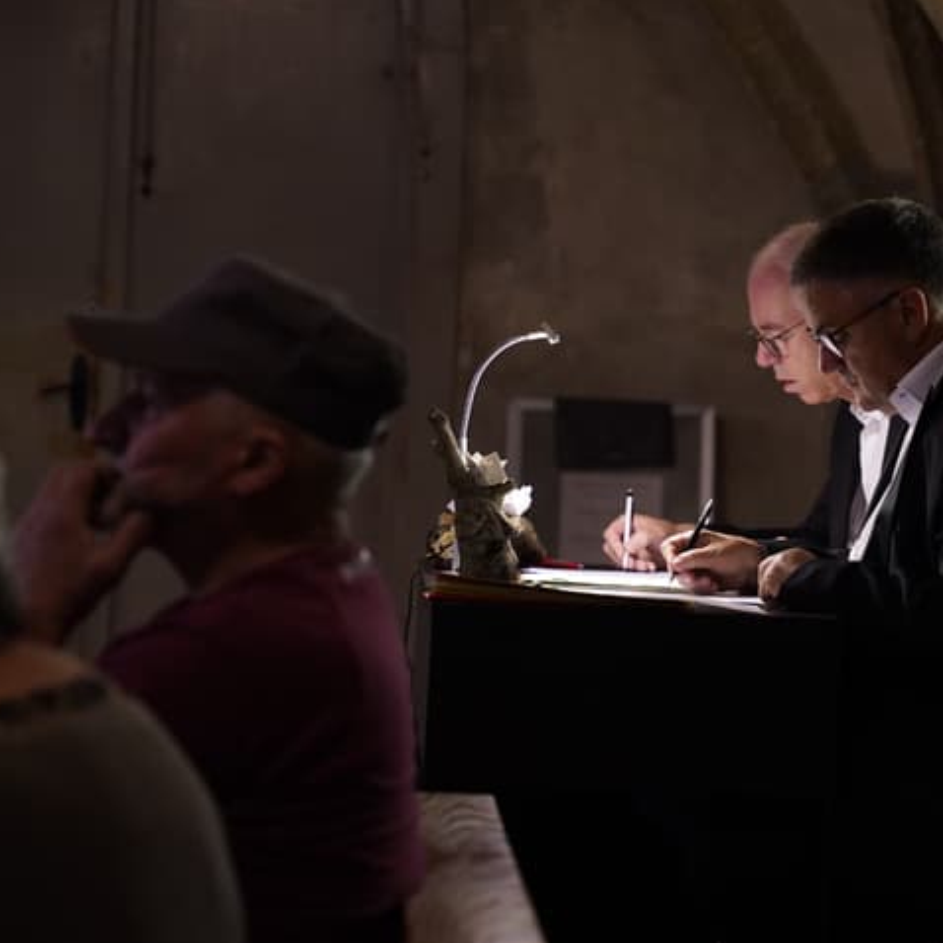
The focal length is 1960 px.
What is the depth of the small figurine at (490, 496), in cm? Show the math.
Edge pixels: (447, 414), (447, 571)
Actual span ≈ 24.6 cm
Apparent span = 571 − 414 = 157 px
Distance = focal length × actual span ÷ apparent span = 1960 × 24.6 ÷ 157 = 307.1 cm
